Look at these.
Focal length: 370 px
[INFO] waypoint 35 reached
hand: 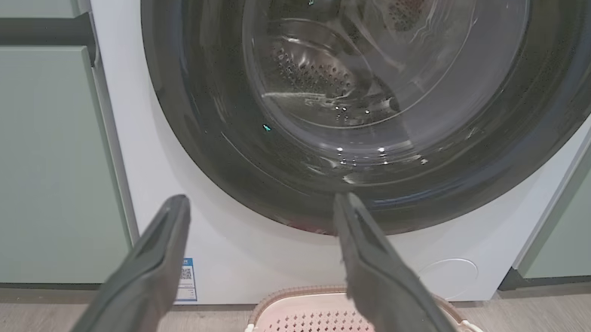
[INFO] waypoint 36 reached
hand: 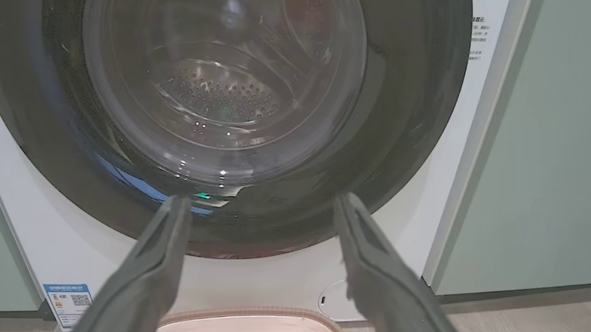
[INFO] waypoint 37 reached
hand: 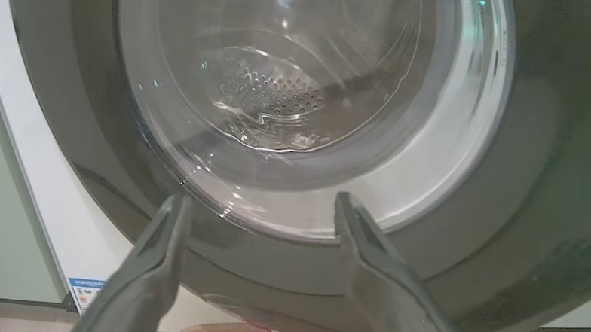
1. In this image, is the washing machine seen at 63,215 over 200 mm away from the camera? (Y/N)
Y
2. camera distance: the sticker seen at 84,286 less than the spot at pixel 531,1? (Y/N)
N
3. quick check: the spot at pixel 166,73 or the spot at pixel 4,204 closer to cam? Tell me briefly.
The spot at pixel 166,73, I think.
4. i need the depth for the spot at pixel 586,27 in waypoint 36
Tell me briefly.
430 mm from the camera.
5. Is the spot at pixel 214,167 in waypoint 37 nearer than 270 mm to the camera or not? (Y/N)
N
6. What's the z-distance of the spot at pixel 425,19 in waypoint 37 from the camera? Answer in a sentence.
The spot at pixel 425,19 in waypoint 37 sits about 348 mm away.
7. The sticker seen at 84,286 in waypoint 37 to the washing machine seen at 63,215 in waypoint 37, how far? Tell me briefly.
Roughly 137 mm.
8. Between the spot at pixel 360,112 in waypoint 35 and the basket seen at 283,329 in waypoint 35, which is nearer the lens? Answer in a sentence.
The spot at pixel 360,112 in waypoint 35 is closest.
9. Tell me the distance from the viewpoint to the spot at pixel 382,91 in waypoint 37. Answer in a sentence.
It's about 390 mm away.
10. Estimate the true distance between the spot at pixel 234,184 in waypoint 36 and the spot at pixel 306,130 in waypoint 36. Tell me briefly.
Estimated: 114 mm.
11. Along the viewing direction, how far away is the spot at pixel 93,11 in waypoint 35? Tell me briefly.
Depth: 362 mm.
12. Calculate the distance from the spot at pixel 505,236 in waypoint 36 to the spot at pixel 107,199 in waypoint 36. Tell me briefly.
Around 582 mm.
